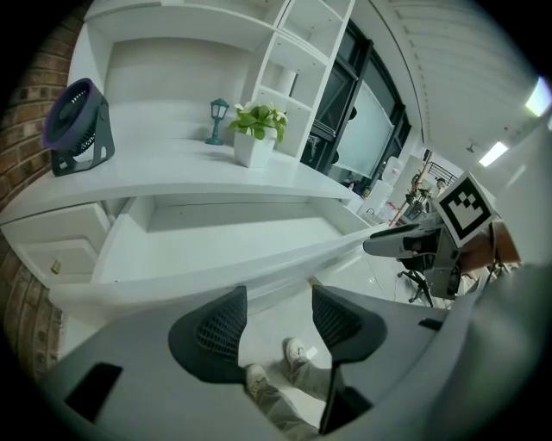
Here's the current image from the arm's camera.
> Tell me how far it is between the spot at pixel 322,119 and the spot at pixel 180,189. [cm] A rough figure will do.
185 centimetres
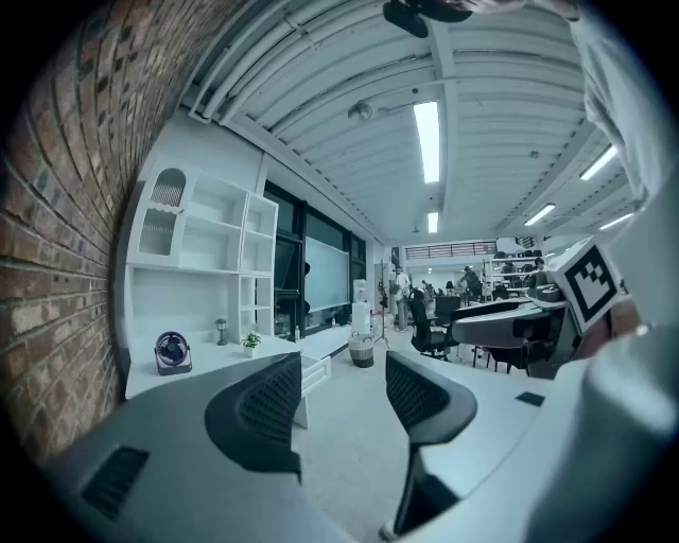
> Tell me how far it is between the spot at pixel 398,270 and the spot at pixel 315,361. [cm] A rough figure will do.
352 centimetres
